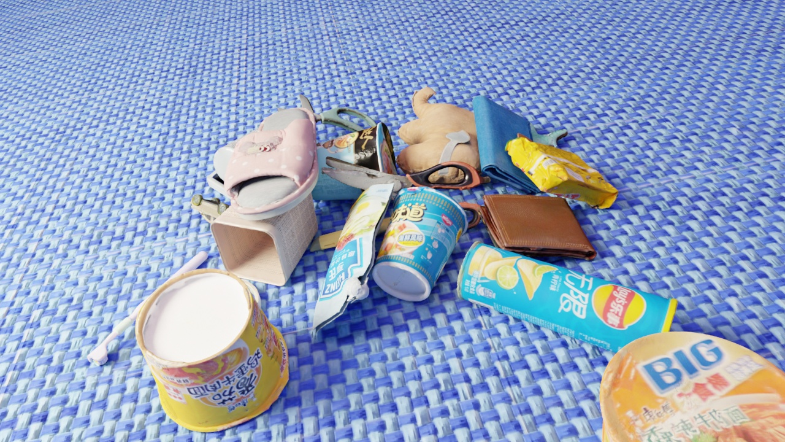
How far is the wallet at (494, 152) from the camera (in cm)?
79.0
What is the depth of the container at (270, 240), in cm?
71.9
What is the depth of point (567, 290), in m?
0.556
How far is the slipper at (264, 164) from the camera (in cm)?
73.1
